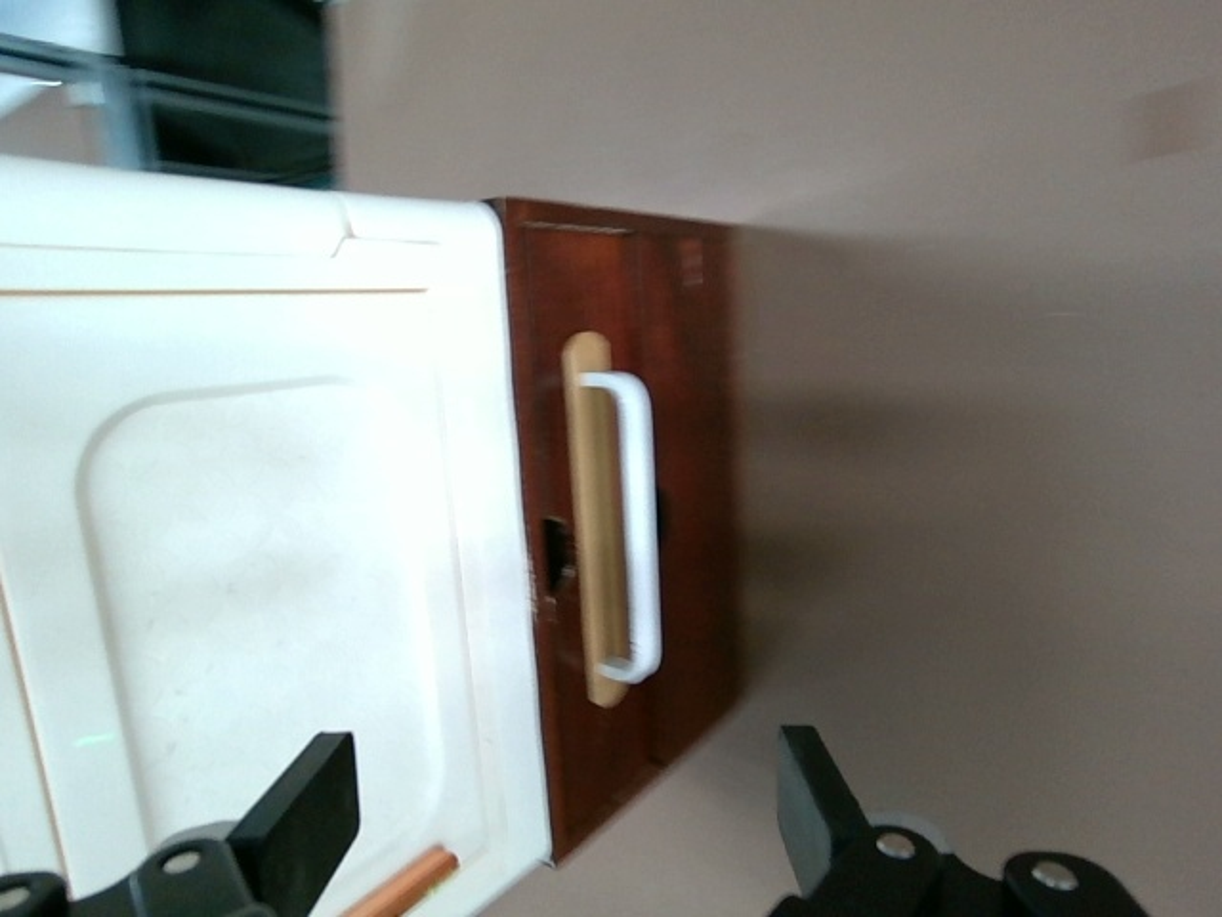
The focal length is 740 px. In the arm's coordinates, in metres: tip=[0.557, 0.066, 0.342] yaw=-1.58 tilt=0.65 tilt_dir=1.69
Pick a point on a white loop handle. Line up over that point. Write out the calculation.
White loop handle: at (631, 392)
Going straight down, the gripper lands at: (948, 441)
Offset right in the image ≈ -0.120 m
Offset up in the image ≈ 0.038 m
Image right, in the arm's axes = (cos(yaw), sin(yaw)) = (cos(-1.58), sin(-1.58)) = (-0.009, -1.000)
Image up, in the arm's axes = (-sin(yaw), cos(yaw)) = (1.000, -0.009)
Move = offset right · image right + offset up · image up = -0.120 · (-0.009, -1.000) + 0.038 · (1.000, -0.009) = (0.039, 0.120) m
Goal = tip + move = (0.557, 0.066) + (0.039, 0.120) = (0.596, 0.186) m
Distance to move = √(0.039² + 0.120²) = 0.126 m
Already lined up (within 0.02 m)? 0.126 ≥ 0.02, so no
